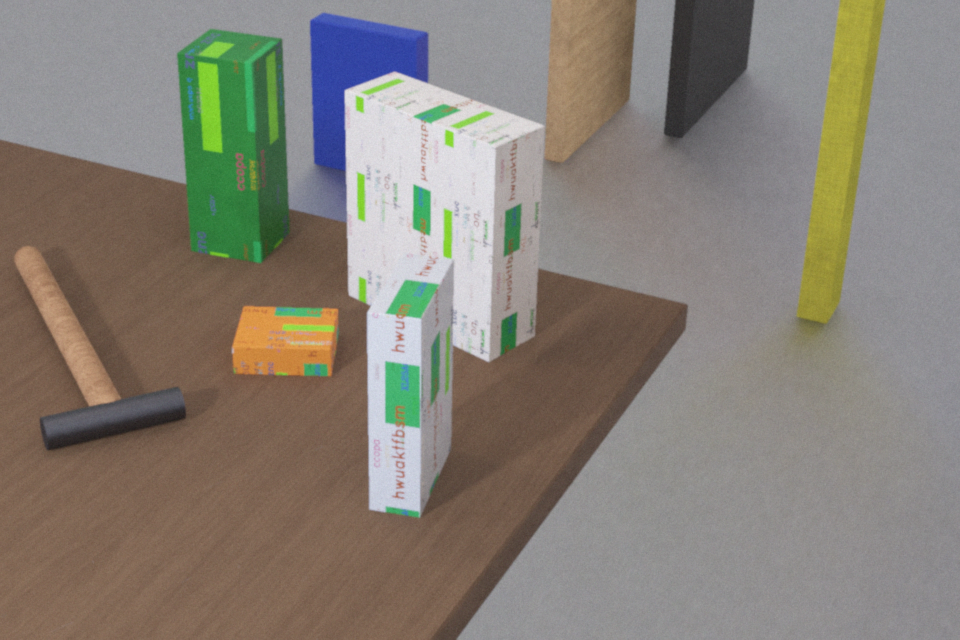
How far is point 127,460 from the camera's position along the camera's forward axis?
1269mm

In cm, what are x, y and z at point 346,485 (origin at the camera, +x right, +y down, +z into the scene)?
(-10.2, 12.6, 124.7)

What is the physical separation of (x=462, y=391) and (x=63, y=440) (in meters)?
0.33

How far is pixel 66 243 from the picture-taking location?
158.3cm

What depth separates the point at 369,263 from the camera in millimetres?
1468

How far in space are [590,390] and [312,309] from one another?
254mm

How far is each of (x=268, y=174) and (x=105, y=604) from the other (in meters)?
0.54

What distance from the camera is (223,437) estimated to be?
130.0 cm

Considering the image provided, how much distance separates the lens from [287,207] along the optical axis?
159.5 cm

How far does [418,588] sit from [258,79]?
547 millimetres

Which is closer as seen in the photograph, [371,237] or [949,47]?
[371,237]

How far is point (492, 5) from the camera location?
494.0 cm

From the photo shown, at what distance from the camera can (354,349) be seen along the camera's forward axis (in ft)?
4.67

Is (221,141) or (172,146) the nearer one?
(221,141)

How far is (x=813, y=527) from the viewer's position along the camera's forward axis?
106.54 inches

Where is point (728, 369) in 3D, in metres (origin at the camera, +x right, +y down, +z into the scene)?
(0.476, 0.095, 3.136)
